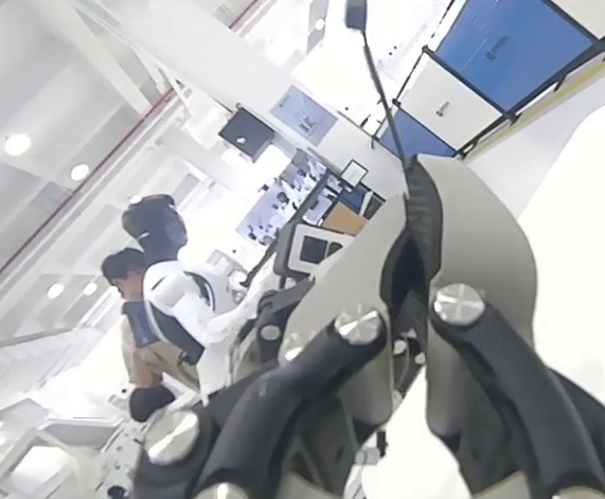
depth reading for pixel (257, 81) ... 569 centimetres
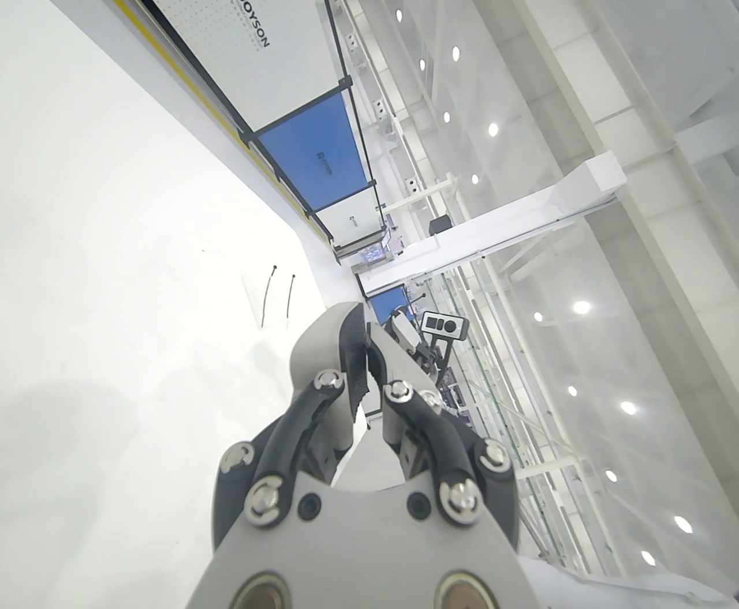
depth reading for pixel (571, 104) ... 263 centimetres
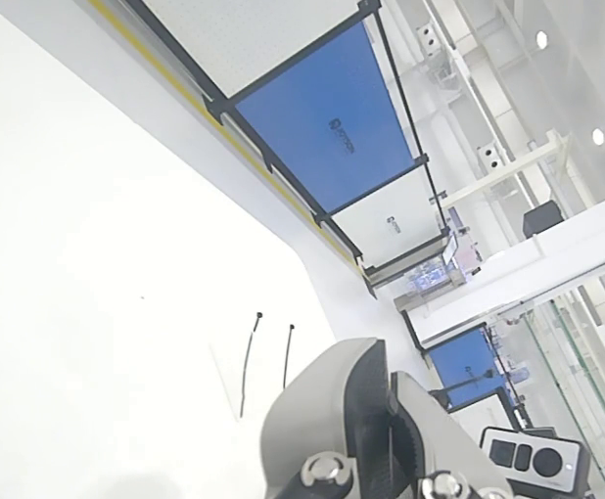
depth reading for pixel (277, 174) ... 291 centimetres
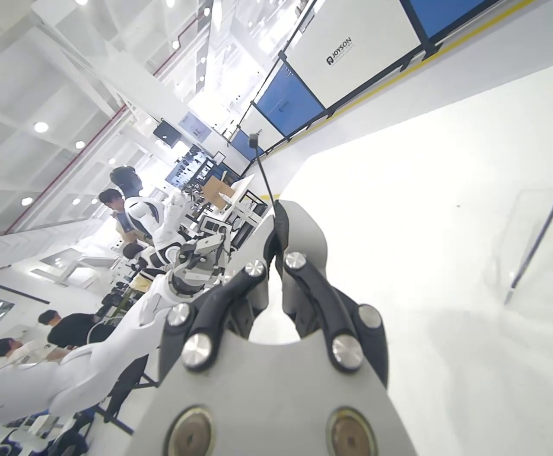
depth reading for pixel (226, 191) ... 181 centimetres
